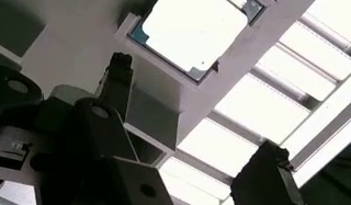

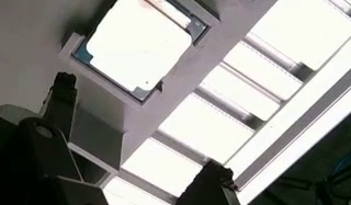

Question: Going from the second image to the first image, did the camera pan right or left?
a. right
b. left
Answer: b

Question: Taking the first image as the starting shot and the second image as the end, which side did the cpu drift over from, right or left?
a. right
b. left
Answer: a

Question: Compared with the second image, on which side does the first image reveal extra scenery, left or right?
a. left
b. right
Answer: a

